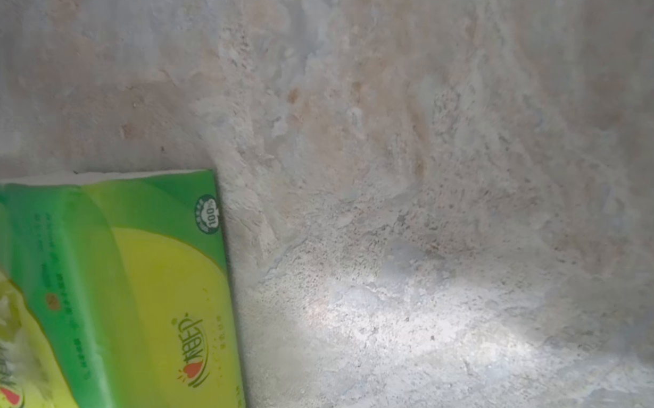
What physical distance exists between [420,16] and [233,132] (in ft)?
0.277

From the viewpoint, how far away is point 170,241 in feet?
0.499

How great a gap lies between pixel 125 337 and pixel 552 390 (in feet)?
0.520

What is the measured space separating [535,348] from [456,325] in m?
0.028

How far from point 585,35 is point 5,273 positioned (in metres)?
0.214

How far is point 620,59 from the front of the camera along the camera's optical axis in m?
0.095

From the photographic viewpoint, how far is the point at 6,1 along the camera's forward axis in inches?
8.52

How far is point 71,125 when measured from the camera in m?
0.212

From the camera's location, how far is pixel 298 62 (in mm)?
143

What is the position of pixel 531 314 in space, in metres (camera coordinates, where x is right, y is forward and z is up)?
(0.071, 0.113, -0.036)

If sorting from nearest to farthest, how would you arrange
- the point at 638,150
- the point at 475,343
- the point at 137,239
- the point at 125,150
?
the point at 638,150 → the point at 475,343 → the point at 137,239 → the point at 125,150

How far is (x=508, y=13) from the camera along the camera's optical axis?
0.108 metres

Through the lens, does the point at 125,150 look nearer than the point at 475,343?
No

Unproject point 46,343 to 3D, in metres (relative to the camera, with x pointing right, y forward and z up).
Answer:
(-0.108, 0.147, -0.052)

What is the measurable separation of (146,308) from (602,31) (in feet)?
0.567

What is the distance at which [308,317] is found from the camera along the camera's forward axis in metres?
0.159

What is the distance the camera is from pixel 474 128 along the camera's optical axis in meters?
0.115

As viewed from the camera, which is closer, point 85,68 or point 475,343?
point 475,343

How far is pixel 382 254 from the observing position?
0.449 feet

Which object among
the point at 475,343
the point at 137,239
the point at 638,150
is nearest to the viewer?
the point at 638,150

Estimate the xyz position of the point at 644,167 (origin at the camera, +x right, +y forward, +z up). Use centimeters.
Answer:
(9.1, 9.4, 1.0)

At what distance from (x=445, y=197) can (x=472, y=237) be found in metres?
0.016

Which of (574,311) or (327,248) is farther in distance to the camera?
(327,248)
